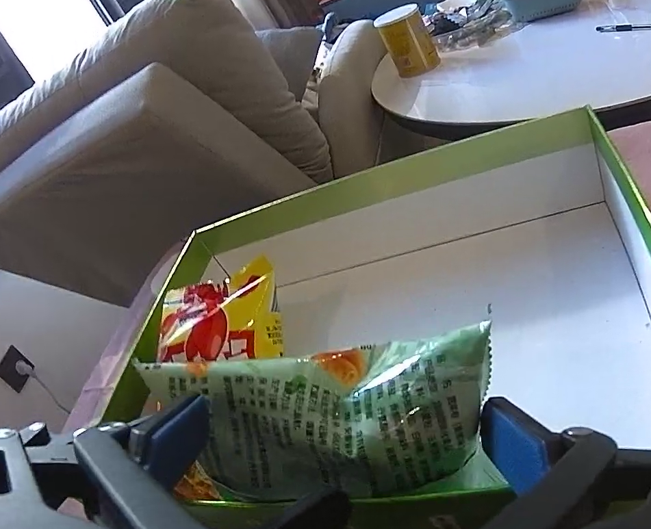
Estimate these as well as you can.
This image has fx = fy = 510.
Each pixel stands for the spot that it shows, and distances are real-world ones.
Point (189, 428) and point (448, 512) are 8.0 cm apart.
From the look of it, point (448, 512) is 13.6 cm from the camera.
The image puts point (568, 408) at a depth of 19.9 cm.
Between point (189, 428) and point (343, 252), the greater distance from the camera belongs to point (343, 252).
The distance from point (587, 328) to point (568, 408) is 4.5 cm.
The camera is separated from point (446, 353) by 14.4 cm.
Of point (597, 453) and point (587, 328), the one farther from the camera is point (587, 328).
